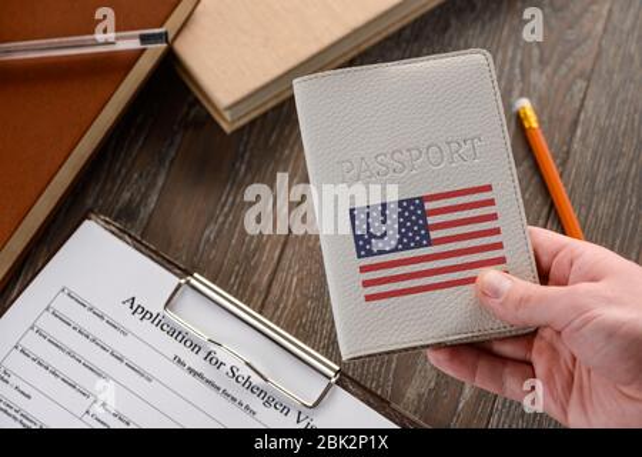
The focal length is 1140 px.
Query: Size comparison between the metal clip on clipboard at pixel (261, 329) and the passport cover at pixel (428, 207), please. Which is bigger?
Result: The passport cover is bigger.
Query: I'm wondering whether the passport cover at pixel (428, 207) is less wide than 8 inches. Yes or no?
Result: yes
